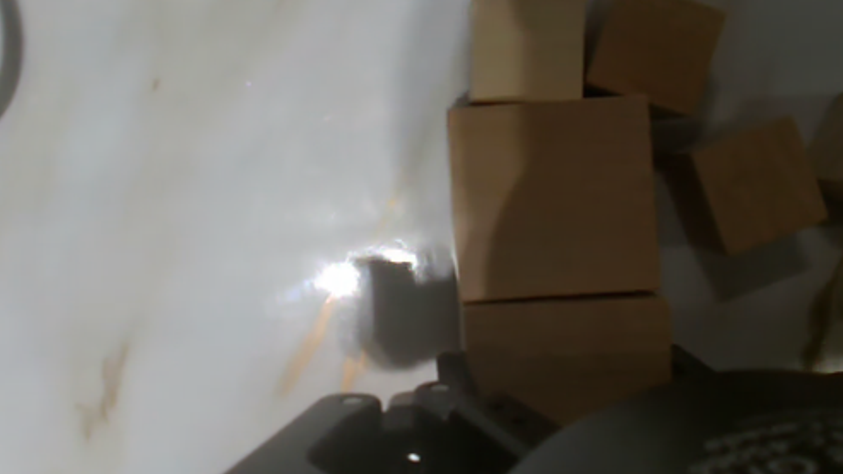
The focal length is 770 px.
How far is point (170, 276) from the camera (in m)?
0.24
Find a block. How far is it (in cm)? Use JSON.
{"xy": [527, 45], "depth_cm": 20.7}
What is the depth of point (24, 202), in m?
0.24
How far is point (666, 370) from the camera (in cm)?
19.0
